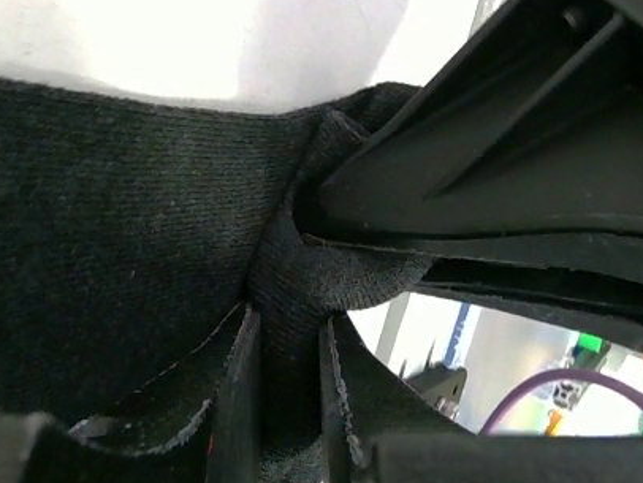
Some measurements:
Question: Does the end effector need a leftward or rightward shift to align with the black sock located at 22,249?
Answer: Left.

